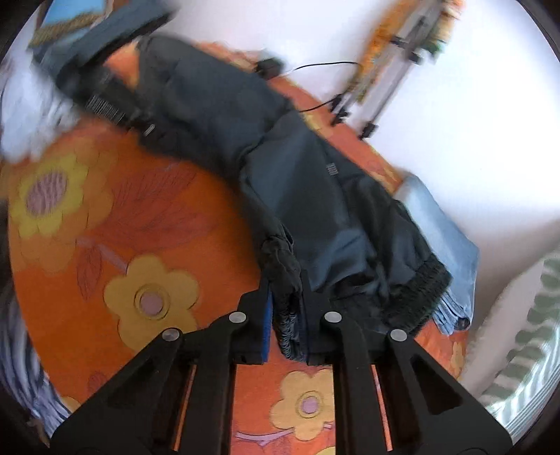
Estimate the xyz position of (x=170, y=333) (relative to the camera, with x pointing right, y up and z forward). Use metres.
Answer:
(-0.039, -0.040, 0.063)

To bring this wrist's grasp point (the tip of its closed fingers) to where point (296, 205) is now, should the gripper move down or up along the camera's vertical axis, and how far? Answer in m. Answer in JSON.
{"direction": "up", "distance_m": 0.050}

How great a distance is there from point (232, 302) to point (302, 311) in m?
0.087

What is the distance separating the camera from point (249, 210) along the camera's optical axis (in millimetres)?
153

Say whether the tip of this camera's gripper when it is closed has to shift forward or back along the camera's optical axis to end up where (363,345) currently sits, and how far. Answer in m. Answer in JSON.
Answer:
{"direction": "back", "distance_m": 0.072}

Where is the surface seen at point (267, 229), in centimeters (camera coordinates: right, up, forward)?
(-0.8, -0.5, 13.7)

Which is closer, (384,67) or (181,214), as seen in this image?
(181,214)

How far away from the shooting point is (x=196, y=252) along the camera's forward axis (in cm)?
15.9

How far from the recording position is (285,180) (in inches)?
7.55

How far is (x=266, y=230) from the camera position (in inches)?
5.40

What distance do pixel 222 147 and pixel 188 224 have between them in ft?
0.250

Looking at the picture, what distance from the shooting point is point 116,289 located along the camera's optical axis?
0.375ft

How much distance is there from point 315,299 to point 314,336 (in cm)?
2.1

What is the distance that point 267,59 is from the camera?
41.8cm

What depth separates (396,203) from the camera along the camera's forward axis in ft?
0.856

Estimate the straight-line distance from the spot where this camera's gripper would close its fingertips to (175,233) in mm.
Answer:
95

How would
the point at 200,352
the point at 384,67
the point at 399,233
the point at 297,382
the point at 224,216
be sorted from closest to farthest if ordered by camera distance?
the point at 200,352, the point at 297,382, the point at 224,216, the point at 399,233, the point at 384,67

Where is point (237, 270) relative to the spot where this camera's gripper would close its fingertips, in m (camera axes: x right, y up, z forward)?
(-0.035, -0.002, 0.038)

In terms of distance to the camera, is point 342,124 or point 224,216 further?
point 342,124

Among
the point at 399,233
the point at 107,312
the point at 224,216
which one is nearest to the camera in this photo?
the point at 107,312

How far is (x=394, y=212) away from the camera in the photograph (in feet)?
0.791

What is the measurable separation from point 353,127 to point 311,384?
52.3 cm

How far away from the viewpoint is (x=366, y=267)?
190 mm

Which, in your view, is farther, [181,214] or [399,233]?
[399,233]

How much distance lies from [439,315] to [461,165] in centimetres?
32.7

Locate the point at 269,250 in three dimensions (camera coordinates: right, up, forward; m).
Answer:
(-0.006, -0.017, 0.127)

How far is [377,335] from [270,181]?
0.149 m
